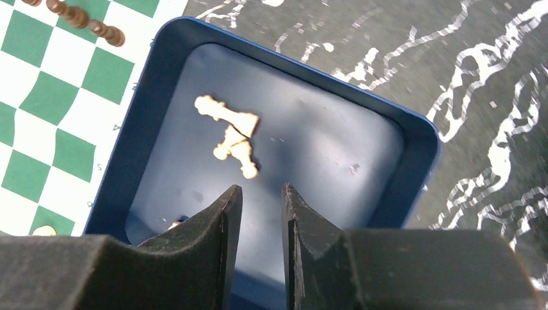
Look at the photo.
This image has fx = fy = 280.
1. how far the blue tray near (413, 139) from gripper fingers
Looks like 12.7 centimeters.
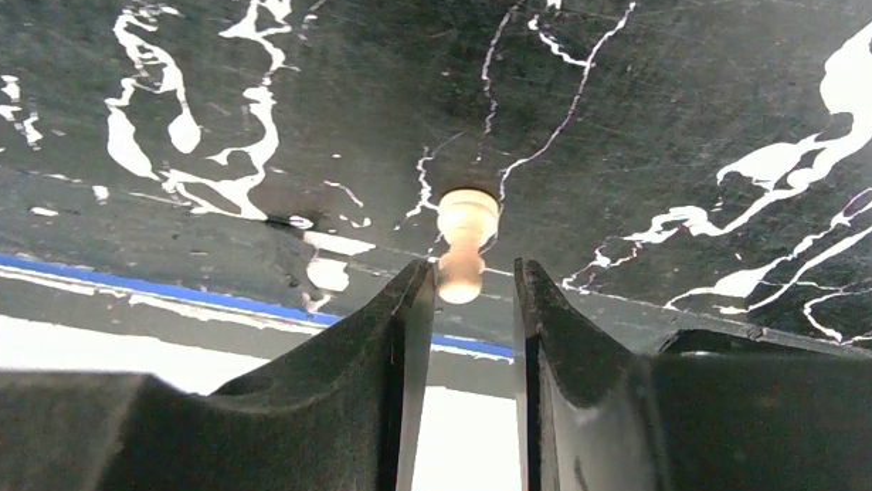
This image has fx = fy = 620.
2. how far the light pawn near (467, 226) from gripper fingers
Looks like 1.5 centimeters.
